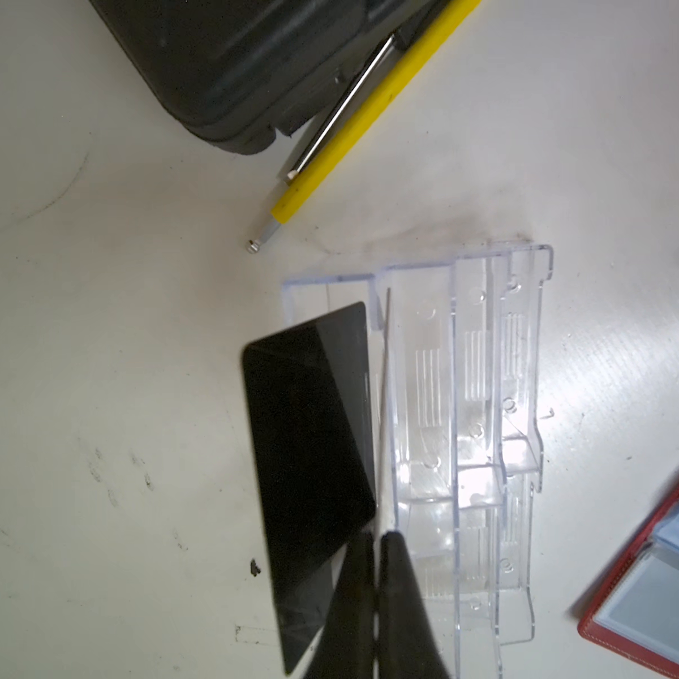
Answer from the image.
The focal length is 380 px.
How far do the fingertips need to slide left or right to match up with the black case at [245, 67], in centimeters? left by 4.0 centimeters
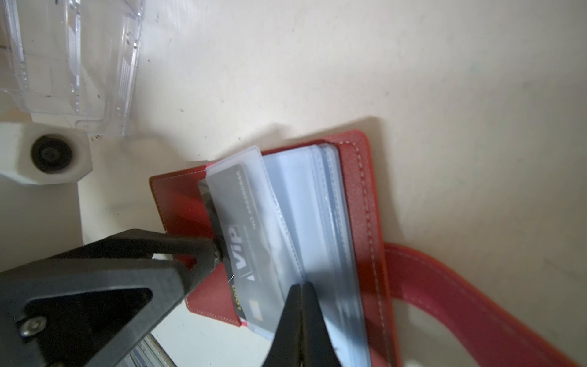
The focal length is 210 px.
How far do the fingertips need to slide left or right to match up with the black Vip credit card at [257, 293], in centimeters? left by 2.3 centimeters
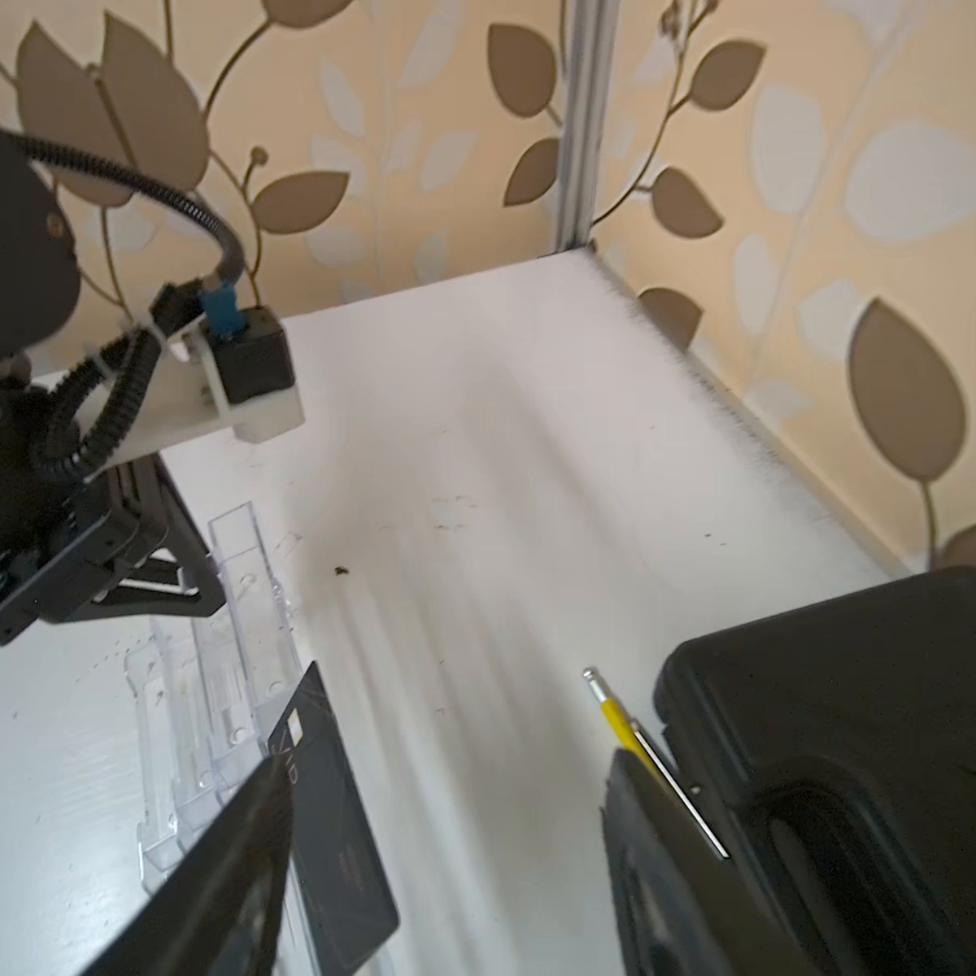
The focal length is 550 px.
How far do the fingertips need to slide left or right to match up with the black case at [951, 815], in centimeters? right by 20.5 centimeters
